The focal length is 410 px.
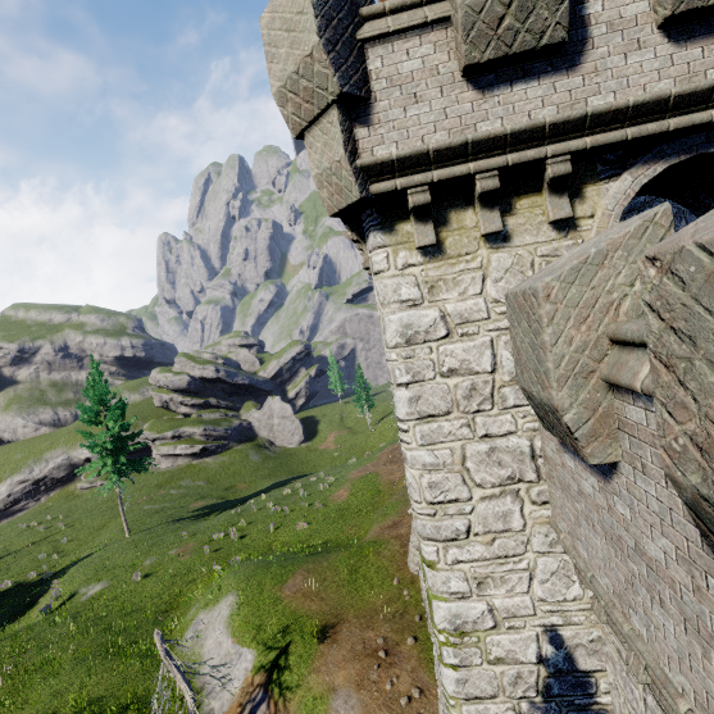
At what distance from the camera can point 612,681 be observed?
21.5 feet

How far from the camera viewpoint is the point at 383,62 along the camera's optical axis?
230 inches

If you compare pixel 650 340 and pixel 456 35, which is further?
pixel 456 35

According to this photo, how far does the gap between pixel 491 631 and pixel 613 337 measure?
578 cm

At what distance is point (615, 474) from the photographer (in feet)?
13.2

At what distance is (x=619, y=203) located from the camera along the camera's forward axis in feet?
19.6

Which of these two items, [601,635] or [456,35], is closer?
[456,35]

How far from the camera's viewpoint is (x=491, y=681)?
6968mm

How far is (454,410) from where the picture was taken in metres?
6.63

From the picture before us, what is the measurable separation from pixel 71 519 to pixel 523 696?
50828 millimetres

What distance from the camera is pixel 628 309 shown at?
371cm

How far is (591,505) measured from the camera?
15.7 feet

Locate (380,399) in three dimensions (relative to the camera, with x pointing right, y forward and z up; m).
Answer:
(4.38, 76.63, -7.89)

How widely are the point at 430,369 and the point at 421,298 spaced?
1162mm

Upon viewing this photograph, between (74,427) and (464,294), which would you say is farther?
(74,427)

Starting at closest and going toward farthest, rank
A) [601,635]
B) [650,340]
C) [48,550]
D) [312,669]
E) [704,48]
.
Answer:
[650,340] → [704,48] → [601,635] → [312,669] → [48,550]

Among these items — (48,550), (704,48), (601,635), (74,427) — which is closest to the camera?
(704,48)

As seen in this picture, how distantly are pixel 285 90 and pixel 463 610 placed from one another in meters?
8.83

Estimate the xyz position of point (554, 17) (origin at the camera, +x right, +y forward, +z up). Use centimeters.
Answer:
(252, 518, 433)

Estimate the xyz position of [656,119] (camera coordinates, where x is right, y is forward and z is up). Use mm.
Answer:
(4133, 5593, 3264)

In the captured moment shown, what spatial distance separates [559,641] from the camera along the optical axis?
22.2 ft

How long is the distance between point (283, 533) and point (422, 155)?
86.8ft

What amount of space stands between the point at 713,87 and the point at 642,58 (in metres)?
0.98
